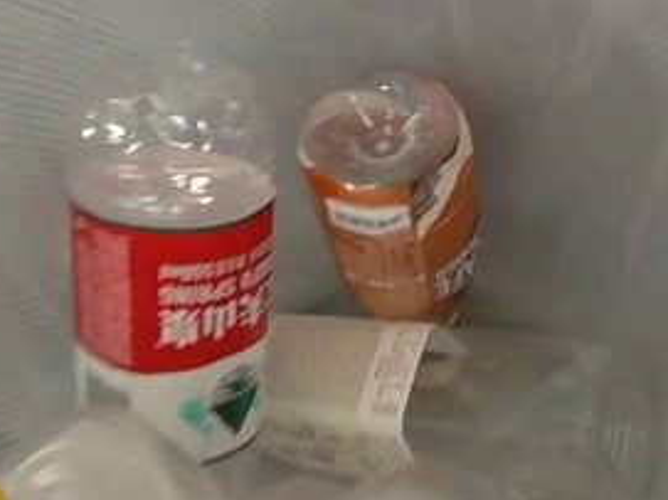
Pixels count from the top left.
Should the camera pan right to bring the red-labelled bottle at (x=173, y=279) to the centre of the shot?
no
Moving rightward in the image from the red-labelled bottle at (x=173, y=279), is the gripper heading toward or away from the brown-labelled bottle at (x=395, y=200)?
toward
